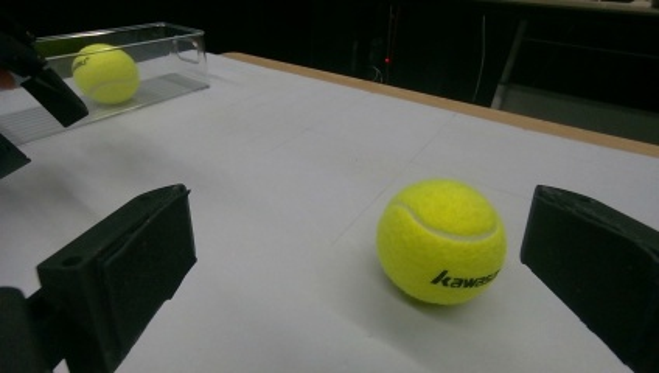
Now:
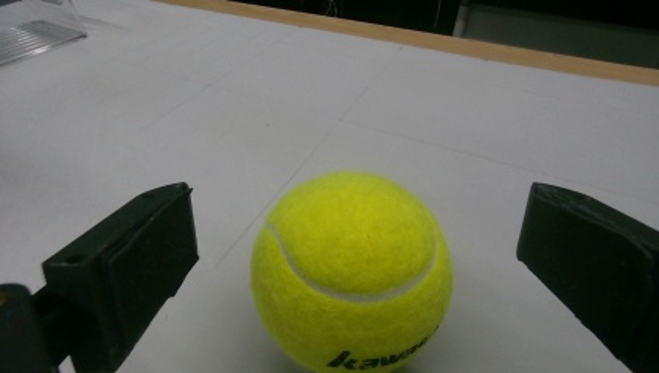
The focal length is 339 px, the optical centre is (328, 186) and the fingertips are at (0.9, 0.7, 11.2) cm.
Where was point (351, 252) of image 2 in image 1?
[452, 213]
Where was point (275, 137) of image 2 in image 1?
[363, 169]
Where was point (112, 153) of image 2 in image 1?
[245, 168]
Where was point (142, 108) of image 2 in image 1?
[260, 140]
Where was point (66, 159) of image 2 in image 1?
[213, 169]
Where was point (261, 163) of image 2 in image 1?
[355, 185]
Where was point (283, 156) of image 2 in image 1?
[371, 181]
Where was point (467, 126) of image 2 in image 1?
[509, 174]
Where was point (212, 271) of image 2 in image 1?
[329, 247]
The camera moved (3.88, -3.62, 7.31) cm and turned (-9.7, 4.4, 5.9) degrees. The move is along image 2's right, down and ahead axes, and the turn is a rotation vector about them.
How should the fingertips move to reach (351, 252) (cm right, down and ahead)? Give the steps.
Match in image 1: (452, 213)
Lens distortion: small
Corrected for the turn = (452, 213) rotated by (9.7, -4.4, -5.9) degrees = (423, 144)
Parallax in y = 144 − 252 = -108 px
Pixels from centre = 144 − 186 = -42 px
Depth = (focal length × move down − pixels from centre × move ahead) / parallax = (339 × (-3.62) − (-42) × 7.31) / (-108) = (-1227.18 − (-307.02)) / (-108) = -920.16 / (-108) = 8.5 cm
Right of the camera = (x − centre x) × depth / focal length = (351 − 328) × 8.5 / 339 = 0.6 cm
Down from the camera = (y − centre y) × depth / focal length = (252 − 186) × 8.5 / 339 = 1.7 cm
Offset = (right, down, depth) − fingertips = (0.6, 1.7, 8.5) − (0.9, 0.7, 11.2) = (-0.3, 1.0, -2.7) cm
Would closing now pinch that exact spot? maybe
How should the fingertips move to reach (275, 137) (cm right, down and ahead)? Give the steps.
Match in image 1: (363, 169)
Lens distortion: small
Corrected for the turn = (363, 169) rotated by (9.7, -4.4, -5.9) degrees = (332, 108)
Parallax in x = 332 − 275 = 57 px
Pixels from centre = 332 − 328 = 4 px
Depth = (focal length × move right − pixels from centre × move ahead) / parallax = (339 × 3.88 − 4 × 7.31) / 57 = (1315.32 − 29.24) / 57 = 1286.08 / 57 = 22.6 cm
Right of the camera = (x − centre x) × depth / focal length = (275 − 328) × 22.6 / 339 = -3.5 cm
Down from the camera = (y − centre y) × depth / focal length = (137 − 186) × 22.6 / 339 = -3.3 cm
Offset = (right, down, depth) − fingertips = (-3.5, -3.3, 22.6) − (0.9, 0.7, 11.2) = (-4.4, -4.0, 11.4) cm
Would closing now pinch that exact spot? no
